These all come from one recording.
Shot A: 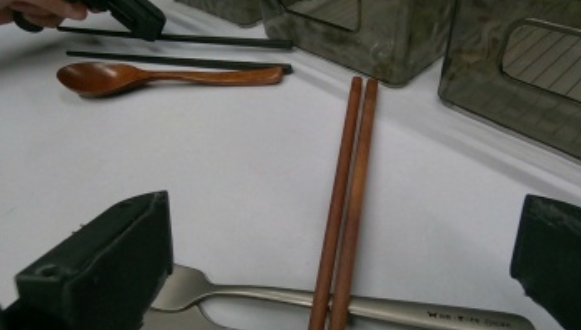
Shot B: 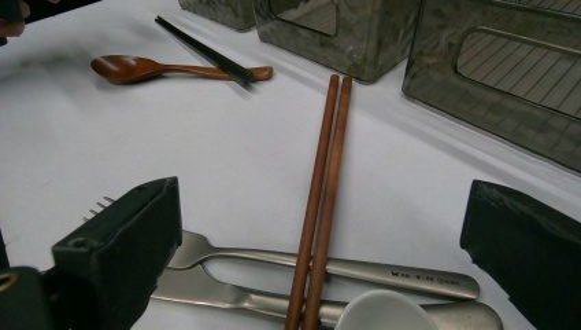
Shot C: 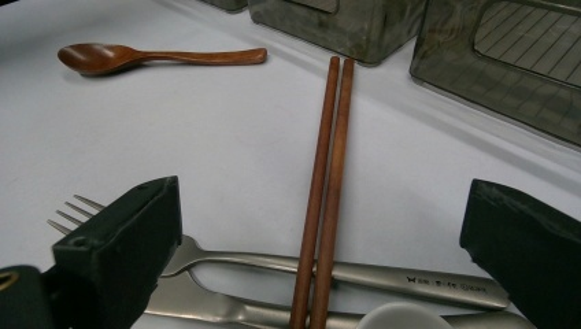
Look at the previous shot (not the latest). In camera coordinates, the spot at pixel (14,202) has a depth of 204 mm.
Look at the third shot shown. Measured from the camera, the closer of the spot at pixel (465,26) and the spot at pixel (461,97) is the spot at pixel (465,26).
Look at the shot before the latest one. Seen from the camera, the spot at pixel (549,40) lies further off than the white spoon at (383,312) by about 27 mm.
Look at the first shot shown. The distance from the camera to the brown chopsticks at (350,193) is 179 mm.
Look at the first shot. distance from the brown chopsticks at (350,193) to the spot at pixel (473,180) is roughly 64 mm
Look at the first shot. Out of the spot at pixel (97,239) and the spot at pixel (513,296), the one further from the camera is the spot at pixel (513,296).
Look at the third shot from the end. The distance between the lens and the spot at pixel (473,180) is 182 mm.
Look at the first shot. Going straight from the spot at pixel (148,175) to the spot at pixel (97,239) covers 164 mm.
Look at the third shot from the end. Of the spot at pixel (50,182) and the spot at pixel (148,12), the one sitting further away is the spot at pixel (148,12).
